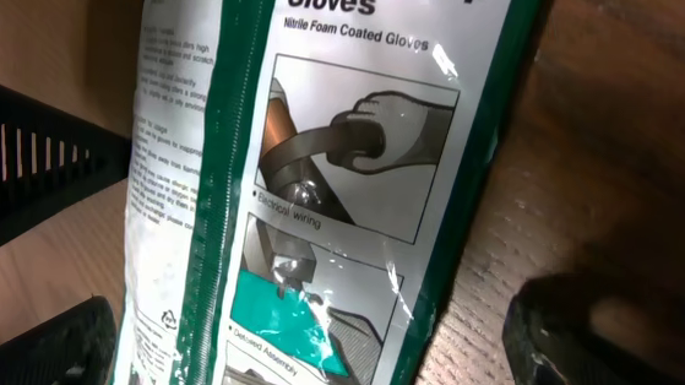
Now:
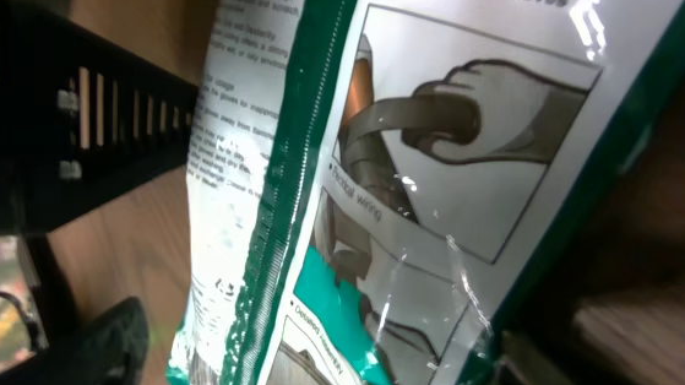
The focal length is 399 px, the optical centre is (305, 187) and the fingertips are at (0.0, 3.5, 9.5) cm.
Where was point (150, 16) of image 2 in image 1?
[54, 59]
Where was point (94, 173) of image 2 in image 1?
out of view
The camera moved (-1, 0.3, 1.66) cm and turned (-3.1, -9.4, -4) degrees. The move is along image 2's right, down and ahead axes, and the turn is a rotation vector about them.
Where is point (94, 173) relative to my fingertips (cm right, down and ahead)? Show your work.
In image 1: out of view, so can't triangulate
Estimated depth: about 12.9 cm
Right of the camera = (x - centre x) * depth / focal length = (94 - 305) * 12.9 / 399 = -6.8 cm
Down from the camera = (y - centre y) * depth / focal length = (173 - 187) * 12.9 / 399 = -0.5 cm
Offset = (right, down, depth) - fingertips = (-6.8, -0.5, 12.9) - (0.0, 3.5, 9.5) = (-6.8, -4.0, 3.4) cm
Between the fingers? no
